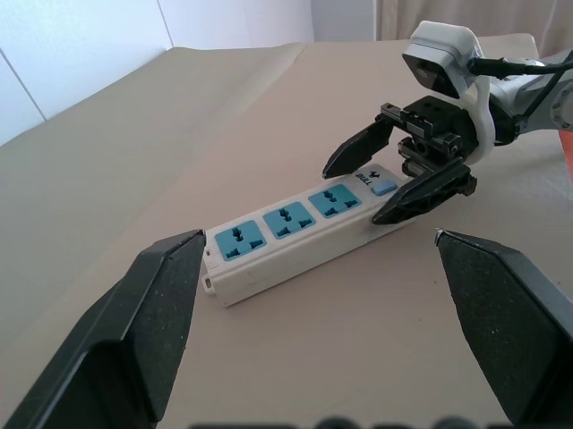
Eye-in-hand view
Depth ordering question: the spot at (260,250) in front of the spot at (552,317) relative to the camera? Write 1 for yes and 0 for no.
0
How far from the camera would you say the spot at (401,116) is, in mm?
283 millimetres
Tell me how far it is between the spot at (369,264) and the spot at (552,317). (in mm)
216 millimetres
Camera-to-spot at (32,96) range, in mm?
607 millimetres
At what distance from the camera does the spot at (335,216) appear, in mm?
276 millimetres
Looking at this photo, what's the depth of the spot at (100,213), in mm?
391 millimetres
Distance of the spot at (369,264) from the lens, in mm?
275 millimetres
